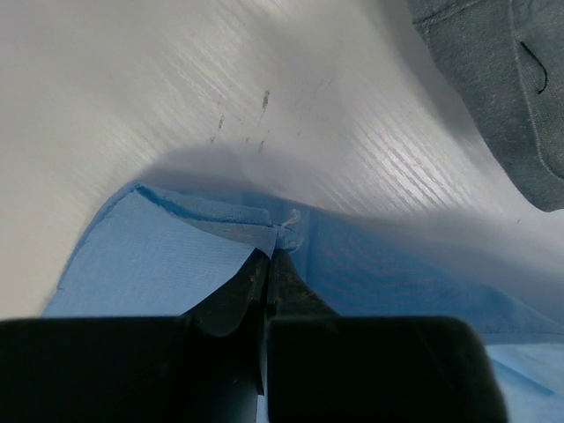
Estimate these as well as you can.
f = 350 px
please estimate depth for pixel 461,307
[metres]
0.180 metres
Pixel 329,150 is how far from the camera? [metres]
0.155 metres
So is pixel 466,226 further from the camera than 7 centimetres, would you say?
Yep
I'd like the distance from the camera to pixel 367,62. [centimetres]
13.9 centimetres
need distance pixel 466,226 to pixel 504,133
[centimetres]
7.7 centimetres
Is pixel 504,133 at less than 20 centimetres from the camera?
Yep
